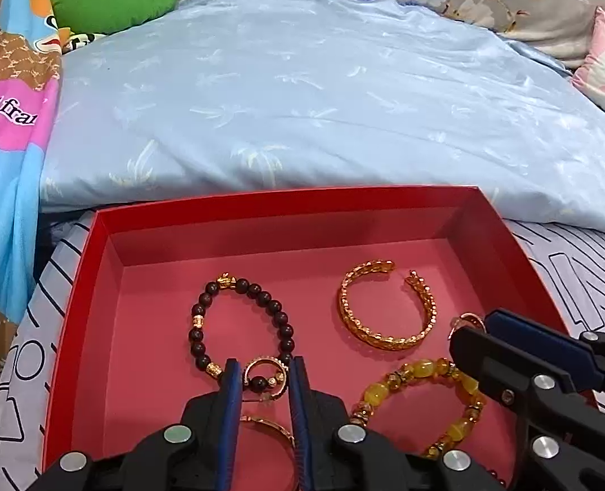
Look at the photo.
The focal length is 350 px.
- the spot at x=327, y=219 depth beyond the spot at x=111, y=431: 7.6 cm
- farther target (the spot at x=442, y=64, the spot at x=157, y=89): The spot at x=442, y=64
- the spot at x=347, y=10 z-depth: 66.7 cm
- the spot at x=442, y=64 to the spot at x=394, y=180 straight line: 37.0 cm
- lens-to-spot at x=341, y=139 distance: 25.5 cm
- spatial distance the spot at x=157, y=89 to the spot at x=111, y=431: 30.9 cm
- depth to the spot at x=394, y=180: 23.2 cm
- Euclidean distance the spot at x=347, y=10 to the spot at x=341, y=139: 62.8 cm
